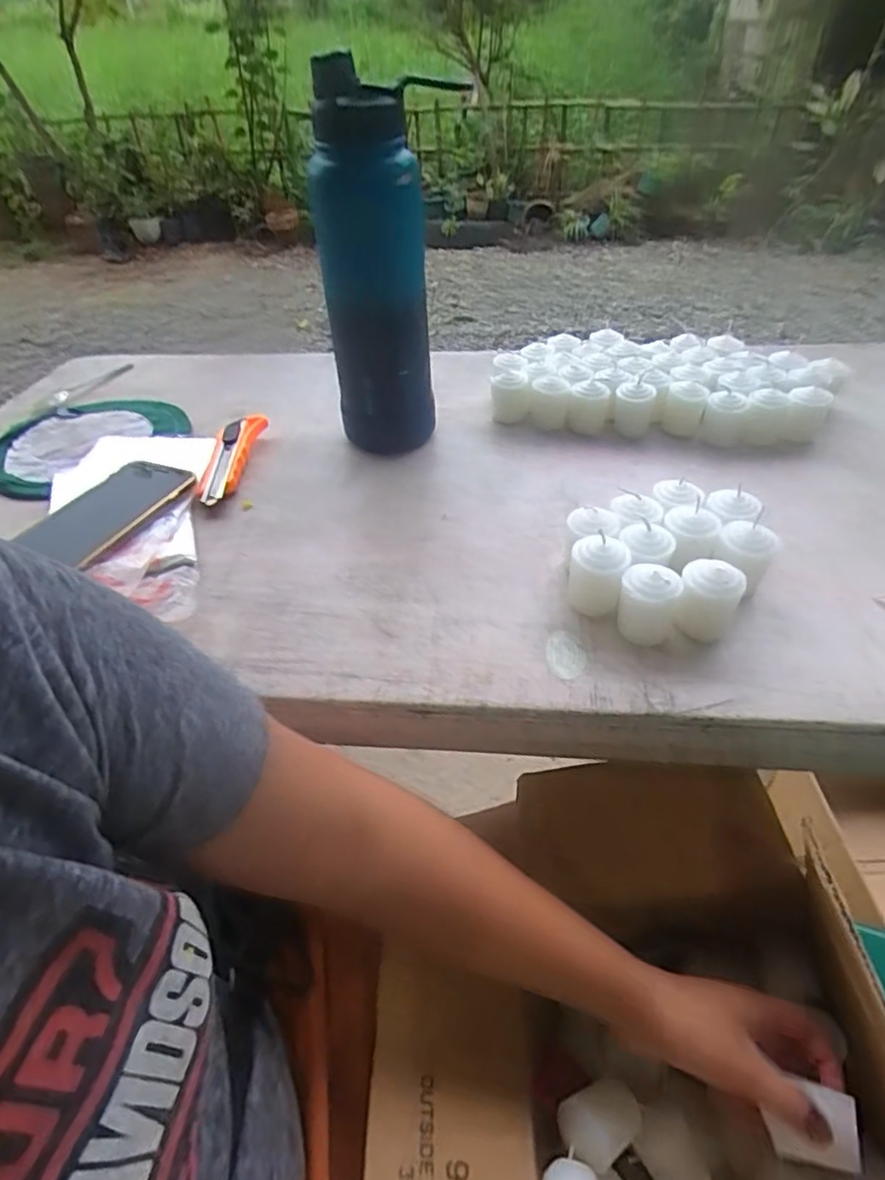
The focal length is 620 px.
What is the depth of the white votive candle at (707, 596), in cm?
40.4
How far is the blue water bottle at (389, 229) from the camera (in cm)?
53.5
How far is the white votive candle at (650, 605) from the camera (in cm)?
40.8
